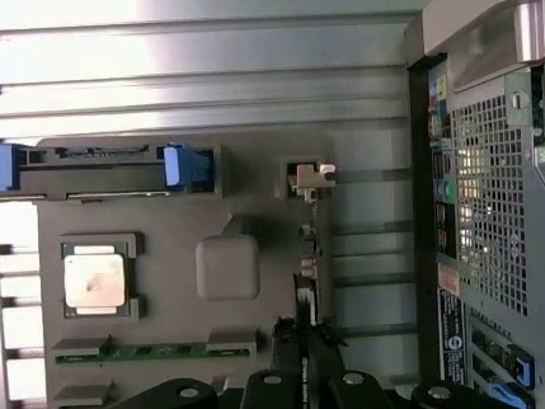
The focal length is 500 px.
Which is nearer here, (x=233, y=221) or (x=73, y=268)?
(x=233, y=221)

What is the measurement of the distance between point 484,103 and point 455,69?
49 mm

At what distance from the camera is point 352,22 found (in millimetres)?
372

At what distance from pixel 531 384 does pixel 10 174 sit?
0.260 m

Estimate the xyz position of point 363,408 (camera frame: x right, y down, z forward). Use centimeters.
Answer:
(1.8, 3.9, 9.6)

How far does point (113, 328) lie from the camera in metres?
0.375

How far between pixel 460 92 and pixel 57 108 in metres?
0.287

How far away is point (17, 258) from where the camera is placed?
37.9 centimetres

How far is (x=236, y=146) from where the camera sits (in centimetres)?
37.3

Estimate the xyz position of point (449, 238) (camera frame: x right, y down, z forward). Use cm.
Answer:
(12.1, 2.3, 34.2)

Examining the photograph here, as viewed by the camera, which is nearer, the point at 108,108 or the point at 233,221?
the point at 233,221

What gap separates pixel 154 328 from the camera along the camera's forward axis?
377mm

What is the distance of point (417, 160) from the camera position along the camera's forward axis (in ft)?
1.196

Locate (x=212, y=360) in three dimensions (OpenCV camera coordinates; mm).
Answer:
(-42, 110, 357)

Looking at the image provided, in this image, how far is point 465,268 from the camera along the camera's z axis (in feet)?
1.043

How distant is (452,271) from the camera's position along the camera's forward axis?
1.108 ft

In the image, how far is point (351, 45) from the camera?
0.374 metres

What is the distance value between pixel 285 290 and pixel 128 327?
4.70 inches

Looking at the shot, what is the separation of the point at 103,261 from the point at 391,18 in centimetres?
27.8

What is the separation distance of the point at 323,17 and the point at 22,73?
23.0 cm
